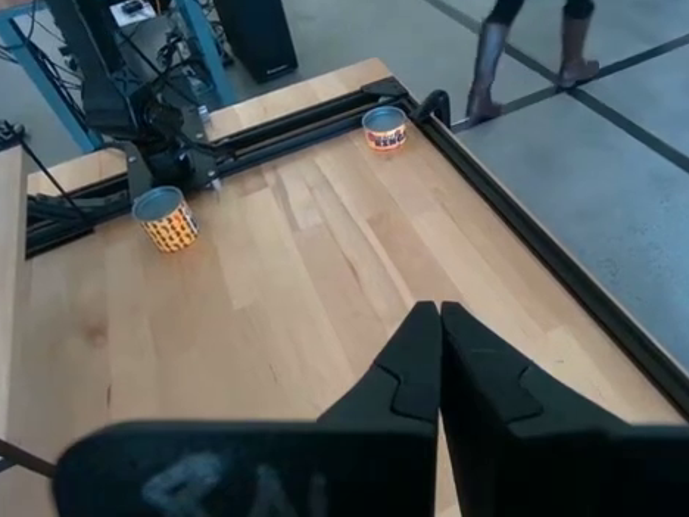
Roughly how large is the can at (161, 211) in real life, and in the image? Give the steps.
Real span ≈ 8.6 cm
Edges: (149, 190), (181, 248)
Span in pixels = √((181 - 149)² + (248 - 190)²) = 66 px
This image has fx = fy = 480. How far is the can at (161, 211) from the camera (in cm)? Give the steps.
Distance = focal length × real span / span in pixels = 480 × 8.6 / 66 = 62.5 cm
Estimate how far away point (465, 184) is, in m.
0.642
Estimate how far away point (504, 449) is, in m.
0.062
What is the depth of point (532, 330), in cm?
48.4
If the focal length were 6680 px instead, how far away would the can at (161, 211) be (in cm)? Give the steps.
Distance = focal length × real span / span in pixels = 6680 × 8.6 / 66 = 870.4 cm
